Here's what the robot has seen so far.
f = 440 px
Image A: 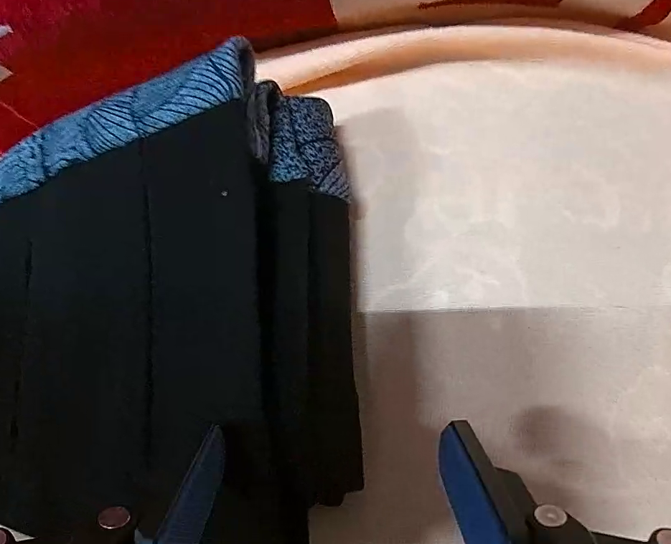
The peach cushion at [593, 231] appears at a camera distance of 6.8 inches.
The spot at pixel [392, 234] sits 7.7 inches from the camera.
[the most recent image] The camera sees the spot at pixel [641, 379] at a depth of 5.9 inches.
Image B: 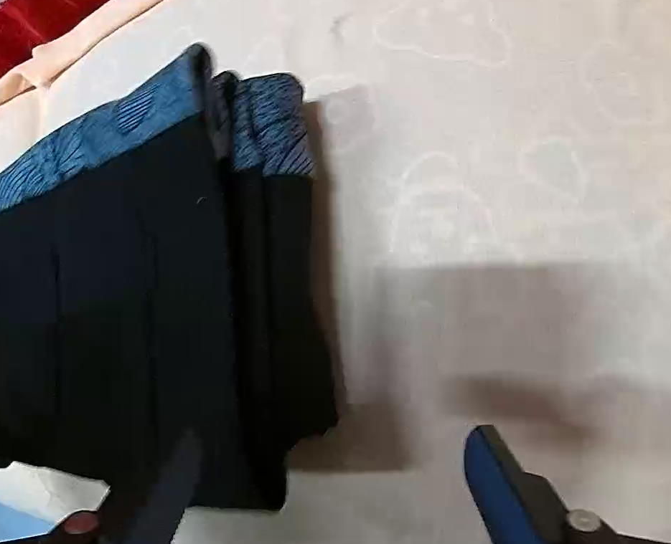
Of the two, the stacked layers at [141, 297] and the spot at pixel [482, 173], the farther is the spot at pixel [482, 173].
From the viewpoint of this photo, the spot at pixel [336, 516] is 7.6 inches away.
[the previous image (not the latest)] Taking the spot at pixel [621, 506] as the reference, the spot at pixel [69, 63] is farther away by 3.6 inches.
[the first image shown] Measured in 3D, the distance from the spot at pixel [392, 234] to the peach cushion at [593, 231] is 3.6 inches.
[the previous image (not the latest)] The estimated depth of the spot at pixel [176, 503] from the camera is 3.0 inches.
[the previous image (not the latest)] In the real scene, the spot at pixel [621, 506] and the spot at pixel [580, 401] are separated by 2.0 inches, point to point.
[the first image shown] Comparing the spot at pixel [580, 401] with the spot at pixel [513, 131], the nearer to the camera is the spot at pixel [580, 401].
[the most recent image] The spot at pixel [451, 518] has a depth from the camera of 6.9 inches.
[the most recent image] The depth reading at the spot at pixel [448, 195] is 7.5 inches.
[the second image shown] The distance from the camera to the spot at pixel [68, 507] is 10.8 inches.
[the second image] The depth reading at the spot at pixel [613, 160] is 6.5 inches.
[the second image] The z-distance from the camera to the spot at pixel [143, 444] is 6.2 inches.
